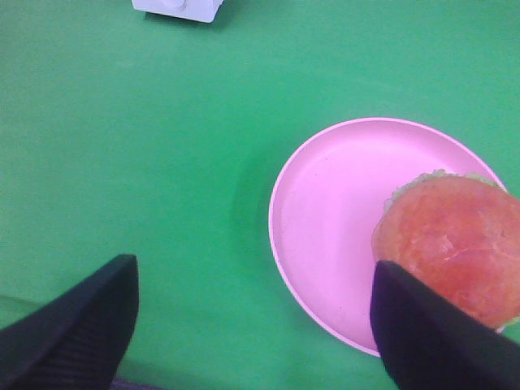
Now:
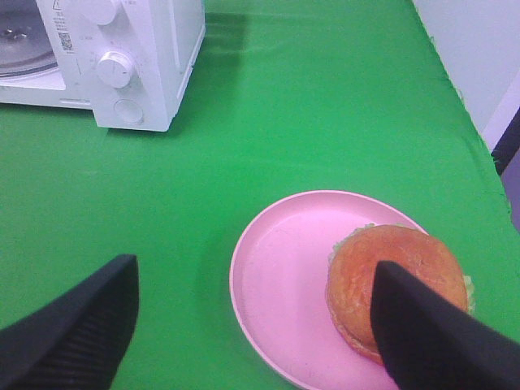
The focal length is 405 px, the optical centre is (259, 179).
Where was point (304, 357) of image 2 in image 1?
[339, 300]
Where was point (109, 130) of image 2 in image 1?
[146, 14]
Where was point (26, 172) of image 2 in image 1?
[57, 56]
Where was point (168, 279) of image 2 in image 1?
[203, 197]
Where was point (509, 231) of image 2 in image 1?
out of view
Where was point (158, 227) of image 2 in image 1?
[196, 138]
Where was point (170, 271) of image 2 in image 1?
[206, 189]
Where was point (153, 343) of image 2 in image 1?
[184, 262]
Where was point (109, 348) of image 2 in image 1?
on the gripper
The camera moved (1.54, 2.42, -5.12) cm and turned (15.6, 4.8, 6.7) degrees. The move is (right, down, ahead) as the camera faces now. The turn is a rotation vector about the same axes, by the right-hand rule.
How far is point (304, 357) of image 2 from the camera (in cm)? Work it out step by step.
Match in image 1: (339, 300)
Lens distortion: small
Corrected for the turn = (339, 300) rotated by (-15.6, -4.8, -6.7) degrees = (334, 421)
Parallax in y = 421 - 357 = 64 px
Pixels from centre = 421 - 179 = 242 px
Depth = (focal length · move down - pixels from centre · move ahead) / parallax = (405 · 2.42 - 242 · (-5.12)) / 64 = (980.1 - (-1239.04)) / 64 = 2219.14 / 64 = 34.7 cm
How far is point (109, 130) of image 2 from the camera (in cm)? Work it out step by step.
Match in image 1: (146, 14)
Lens distortion: small
Corrected for the turn = (146, 14) rotated by (-15.6, -4.8, -6.7) degrees = (105, 145)
Parallax in y = 145 - 130 = 15 px
Pixels from centre = 145 - 179 = -34 px
Depth = (focal length · move down - pixels from centre · move ahead) / parallax = (405 · 2.42 - (-34) · (-5.12)) / 15 = (980.1 - 174.08) / 15 = 806.02 / 15 = 53.7 cm
